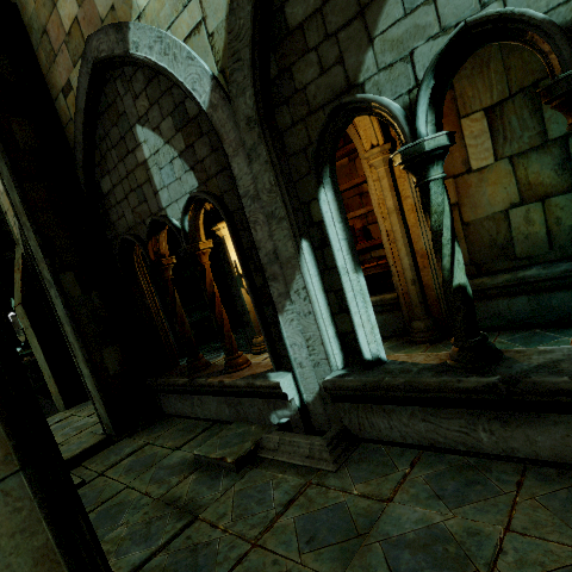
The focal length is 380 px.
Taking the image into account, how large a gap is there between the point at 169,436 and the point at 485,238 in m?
5.86

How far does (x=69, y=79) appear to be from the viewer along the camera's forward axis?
5.87 meters

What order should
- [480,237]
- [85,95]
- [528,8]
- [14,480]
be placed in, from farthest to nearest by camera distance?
[480,237]
[85,95]
[528,8]
[14,480]

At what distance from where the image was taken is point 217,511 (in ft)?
11.1

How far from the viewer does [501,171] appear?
6092 millimetres

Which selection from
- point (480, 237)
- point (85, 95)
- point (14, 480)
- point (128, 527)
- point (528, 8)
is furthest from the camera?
point (480, 237)

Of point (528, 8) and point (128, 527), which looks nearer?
point (528, 8)

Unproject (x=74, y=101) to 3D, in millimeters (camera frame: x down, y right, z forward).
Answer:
(-2804, -3275, 5956)

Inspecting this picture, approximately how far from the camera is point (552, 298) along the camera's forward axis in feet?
18.9

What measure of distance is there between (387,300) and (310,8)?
4842 mm

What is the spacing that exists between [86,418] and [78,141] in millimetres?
5528

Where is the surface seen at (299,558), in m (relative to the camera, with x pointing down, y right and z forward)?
(2.01, 0.10, 2.64)

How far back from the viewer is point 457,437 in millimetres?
3292

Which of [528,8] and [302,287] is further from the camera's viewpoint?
[302,287]

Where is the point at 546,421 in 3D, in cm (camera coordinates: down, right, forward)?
(100, 189, 284)

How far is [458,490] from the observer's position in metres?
2.91

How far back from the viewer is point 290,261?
407 cm

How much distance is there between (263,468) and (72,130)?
5995 mm

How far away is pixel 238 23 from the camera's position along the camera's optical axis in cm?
373

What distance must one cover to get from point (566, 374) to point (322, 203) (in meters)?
2.30

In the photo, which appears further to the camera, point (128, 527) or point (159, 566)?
point (128, 527)

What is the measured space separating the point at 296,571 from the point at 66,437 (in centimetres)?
623

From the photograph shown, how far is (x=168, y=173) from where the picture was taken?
16.8 feet
